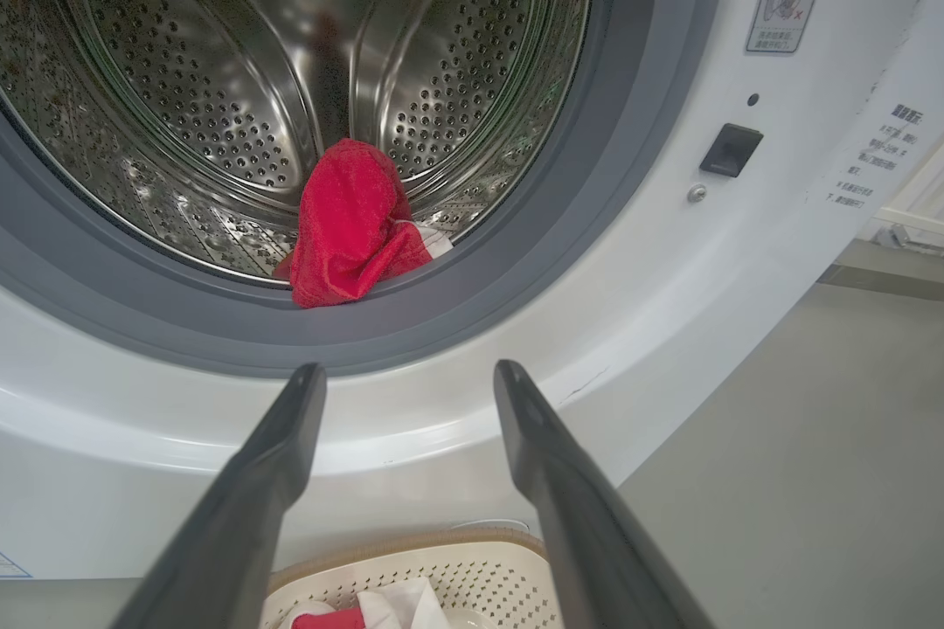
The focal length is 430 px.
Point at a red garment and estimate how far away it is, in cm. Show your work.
Position in the image: (360, 245)
Edge pixels: (311, 177), (370, 288)
Span in pixels = sqrt((370 - 311)^2 + (288 - 177)^2) = 126 px
Actual span: about 8.7 cm
Depth = focal length * actual span / span in pixels = 430 * 8.7 / 126 = 29.7 cm
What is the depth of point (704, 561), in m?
0.581
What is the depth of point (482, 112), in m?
0.501
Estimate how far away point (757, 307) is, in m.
0.254
